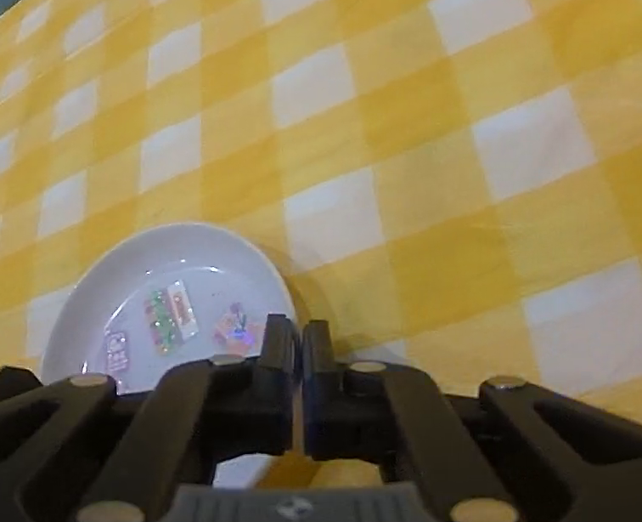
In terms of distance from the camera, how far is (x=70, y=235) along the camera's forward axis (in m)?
0.24

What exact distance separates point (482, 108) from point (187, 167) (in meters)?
0.10

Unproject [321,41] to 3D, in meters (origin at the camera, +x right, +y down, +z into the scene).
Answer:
(0.000, -0.076, 0.212)

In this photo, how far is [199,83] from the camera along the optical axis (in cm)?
23.5

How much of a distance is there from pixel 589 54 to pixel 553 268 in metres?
0.06

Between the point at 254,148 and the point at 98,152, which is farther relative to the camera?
the point at 98,152

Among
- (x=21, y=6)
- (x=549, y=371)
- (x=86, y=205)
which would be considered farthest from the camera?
(x=21, y=6)

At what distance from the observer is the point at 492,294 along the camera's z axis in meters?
0.15

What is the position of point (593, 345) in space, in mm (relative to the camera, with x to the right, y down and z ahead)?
(62, 20, 135)

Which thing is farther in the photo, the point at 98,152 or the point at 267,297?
the point at 98,152

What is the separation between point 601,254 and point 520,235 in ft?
0.07

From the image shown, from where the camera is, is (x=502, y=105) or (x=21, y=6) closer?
(x=502, y=105)

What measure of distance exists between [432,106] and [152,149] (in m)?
0.11

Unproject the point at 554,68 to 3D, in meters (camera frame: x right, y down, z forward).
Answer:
(0.066, -0.052, 0.164)

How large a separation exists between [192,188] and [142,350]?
0.211 ft

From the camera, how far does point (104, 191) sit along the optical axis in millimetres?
239

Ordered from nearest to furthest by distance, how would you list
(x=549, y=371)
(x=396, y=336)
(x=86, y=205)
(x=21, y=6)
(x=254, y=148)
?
1. (x=549, y=371)
2. (x=396, y=336)
3. (x=254, y=148)
4. (x=86, y=205)
5. (x=21, y=6)

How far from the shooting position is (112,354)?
0.18m

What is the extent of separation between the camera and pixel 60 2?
333 mm

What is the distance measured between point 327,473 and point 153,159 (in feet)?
0.46

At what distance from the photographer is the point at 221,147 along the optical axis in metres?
0.22

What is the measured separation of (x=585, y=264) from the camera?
0.14m

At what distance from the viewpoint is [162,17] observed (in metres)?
0.27
